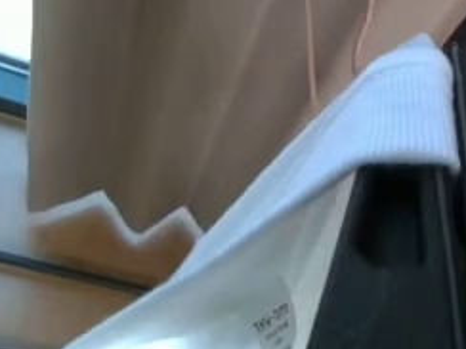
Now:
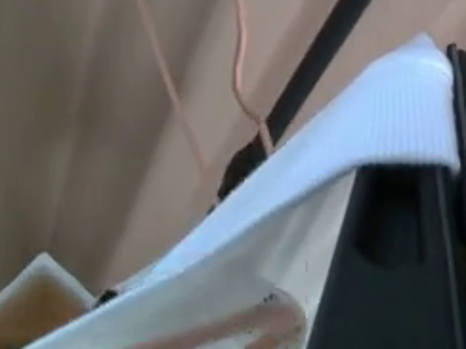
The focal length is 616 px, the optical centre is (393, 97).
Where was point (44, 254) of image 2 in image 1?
[183, 208]
